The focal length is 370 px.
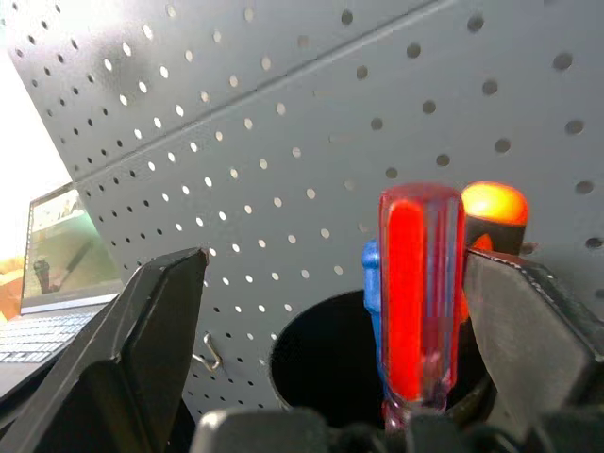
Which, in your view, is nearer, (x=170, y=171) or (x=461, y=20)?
(x=461, y=20)

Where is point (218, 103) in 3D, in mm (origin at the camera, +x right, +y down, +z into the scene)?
(-52, -79, 231)

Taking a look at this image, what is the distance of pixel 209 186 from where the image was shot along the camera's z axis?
0.262 meters

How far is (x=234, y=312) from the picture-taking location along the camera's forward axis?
0.976 ft

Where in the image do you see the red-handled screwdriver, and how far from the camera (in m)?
(419, 293), 0.099 m

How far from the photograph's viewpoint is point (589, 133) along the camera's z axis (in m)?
0.152

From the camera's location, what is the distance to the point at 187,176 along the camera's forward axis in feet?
0.877

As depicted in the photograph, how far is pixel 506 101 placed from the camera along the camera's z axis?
161 mm

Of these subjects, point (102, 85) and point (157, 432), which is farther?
point (102, 85)

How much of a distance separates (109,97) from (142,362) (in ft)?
0.867

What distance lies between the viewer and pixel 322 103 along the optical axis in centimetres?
20.1

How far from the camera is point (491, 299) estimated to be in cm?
8.8

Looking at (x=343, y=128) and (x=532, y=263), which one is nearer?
(x=532, y=263)

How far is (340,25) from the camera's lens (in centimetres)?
18.2

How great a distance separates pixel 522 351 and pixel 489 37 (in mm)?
137

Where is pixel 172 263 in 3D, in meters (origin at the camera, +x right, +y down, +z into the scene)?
(-0.029, 0.008, 0.083)

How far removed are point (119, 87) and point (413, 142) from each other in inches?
8.27

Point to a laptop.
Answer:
(57, 282)

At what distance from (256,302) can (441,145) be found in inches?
6.81
